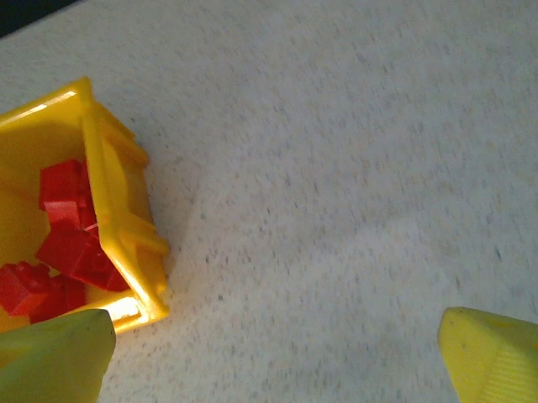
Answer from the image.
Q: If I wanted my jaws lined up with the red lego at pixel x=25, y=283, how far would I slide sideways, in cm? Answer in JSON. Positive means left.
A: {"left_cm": 16.6}
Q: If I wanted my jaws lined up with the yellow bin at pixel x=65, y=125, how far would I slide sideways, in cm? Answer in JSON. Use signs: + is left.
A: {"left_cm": 16.8}
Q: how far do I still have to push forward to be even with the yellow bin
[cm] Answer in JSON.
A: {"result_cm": 19.6}
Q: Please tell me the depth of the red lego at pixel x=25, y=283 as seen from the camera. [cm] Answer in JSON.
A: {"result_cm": 21.9}
